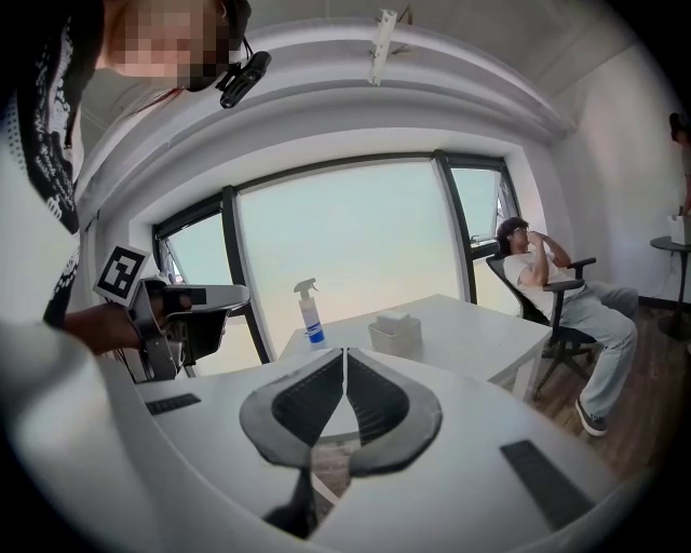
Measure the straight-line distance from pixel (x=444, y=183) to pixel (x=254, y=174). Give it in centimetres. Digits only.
141.6
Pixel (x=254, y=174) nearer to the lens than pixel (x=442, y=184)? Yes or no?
yes
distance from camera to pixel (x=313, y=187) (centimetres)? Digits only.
110.3
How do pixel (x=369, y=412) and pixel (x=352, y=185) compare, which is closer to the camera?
pixel (x=369, y=412)
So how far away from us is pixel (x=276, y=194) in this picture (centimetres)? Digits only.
109.2
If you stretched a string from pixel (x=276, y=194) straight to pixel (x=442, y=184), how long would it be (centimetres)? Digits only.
128.6
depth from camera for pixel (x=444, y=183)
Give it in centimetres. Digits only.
108.1
